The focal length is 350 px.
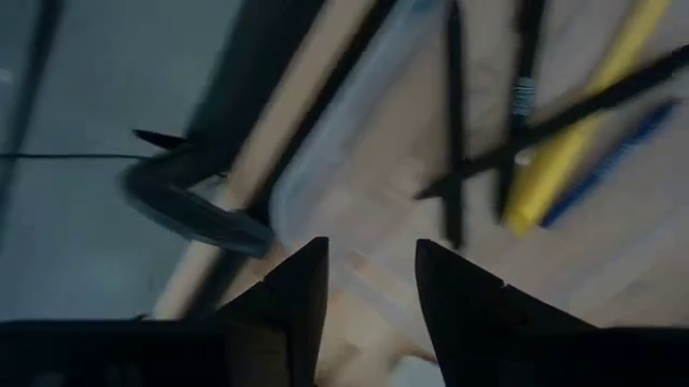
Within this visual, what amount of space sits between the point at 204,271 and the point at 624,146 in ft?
0.852

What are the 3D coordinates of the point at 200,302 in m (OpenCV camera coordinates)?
(-0.102, 0.074, 0.243)

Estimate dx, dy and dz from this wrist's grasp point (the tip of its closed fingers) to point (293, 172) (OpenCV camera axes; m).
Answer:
(-0.041, -0.033, 0.091)

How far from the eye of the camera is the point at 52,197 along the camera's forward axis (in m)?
1.199

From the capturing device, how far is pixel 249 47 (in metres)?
0.195

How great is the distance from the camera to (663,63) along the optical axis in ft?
0.511

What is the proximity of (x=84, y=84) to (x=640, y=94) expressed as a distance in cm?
132.1

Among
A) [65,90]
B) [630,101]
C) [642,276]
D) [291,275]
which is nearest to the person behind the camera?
[291,275]

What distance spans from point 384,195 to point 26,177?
1.493 meters

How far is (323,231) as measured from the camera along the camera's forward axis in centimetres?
22.4

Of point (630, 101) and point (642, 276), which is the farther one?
point (642, 276)

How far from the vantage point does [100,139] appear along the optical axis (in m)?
1.095

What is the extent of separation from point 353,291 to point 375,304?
0.67 inches

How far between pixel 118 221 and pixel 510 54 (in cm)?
132.6

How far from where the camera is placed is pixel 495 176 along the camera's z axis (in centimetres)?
18.9

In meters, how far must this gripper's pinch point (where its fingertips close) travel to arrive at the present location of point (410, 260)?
0.117

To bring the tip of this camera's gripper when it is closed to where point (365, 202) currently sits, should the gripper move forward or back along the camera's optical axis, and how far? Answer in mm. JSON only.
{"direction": "forward", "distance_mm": 103}

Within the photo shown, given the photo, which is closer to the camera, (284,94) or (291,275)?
(291,275)

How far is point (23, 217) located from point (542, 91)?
5.463 ft

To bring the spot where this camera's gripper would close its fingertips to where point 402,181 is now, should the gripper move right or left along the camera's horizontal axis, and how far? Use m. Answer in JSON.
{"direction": "right", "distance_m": 0.022}

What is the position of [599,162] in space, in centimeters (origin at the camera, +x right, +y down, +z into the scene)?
(13.5, -1.8, 18.4)

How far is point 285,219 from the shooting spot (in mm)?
221

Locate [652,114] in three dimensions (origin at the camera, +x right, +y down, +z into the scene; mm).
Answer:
(154, -41, 173)

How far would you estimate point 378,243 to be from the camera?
220 millimetres

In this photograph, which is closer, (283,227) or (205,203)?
(205,203)

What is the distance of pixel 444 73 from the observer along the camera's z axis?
17.8 cm

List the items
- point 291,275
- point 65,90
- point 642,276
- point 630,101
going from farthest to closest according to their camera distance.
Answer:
point 65,90 → point 642,276 → point 630,101 → point 291,275
